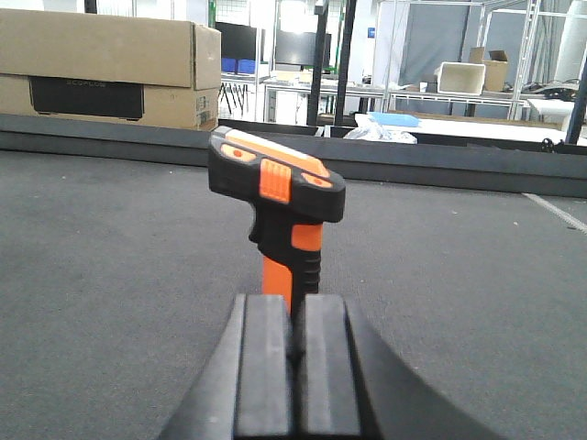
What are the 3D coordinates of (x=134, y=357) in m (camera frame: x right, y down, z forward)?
(-0.130, 0.124, 0.374)

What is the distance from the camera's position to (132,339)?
39.7 cm

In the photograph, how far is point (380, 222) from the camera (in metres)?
0.719

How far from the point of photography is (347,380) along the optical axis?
0.288ft

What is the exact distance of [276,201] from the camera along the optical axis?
30.8 centimetres

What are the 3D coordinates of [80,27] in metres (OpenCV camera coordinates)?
(-0.441, -0.374, 0.944)

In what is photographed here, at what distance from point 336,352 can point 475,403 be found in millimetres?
303

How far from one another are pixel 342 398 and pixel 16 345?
1.280 ft

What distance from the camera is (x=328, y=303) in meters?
0.112

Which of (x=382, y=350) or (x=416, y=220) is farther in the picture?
(x=416, y=220)

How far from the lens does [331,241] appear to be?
0.632m

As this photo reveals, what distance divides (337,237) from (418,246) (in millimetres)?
113

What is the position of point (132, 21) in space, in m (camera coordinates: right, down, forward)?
(-0.330, -0.384, 0.935)

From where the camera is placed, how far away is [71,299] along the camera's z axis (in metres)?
0.453

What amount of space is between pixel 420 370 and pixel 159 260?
0.325 meters

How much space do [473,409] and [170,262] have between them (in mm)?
358

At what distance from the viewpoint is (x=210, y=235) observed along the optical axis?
0.628 m

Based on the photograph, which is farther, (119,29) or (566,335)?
(119,29)

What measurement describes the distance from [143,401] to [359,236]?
1.298ft

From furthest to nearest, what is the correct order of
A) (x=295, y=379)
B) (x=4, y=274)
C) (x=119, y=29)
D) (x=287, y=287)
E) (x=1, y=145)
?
(x=1, y=145) > (x=119, y=29) > (x=4, y=274) > (x=287, y=287) > (x=295, y=379)

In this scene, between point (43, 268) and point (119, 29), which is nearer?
point (43, 268)

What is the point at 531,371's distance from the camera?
38.3cm

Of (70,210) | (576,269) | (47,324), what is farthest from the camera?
(70,210)
